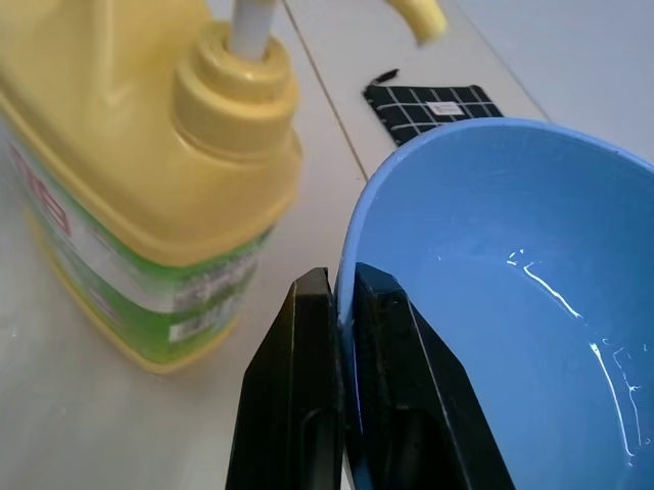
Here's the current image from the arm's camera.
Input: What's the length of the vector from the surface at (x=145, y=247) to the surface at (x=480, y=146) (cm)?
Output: 10.1 centimetres.
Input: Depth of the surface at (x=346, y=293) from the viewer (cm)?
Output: 8.1 centimetres.
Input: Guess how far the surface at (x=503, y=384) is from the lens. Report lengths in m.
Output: 0.137 metres.
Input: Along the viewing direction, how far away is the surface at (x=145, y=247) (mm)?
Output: 105 millimetres.
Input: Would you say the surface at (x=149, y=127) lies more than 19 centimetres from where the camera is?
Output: No.
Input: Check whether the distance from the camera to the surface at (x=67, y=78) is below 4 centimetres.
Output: No.
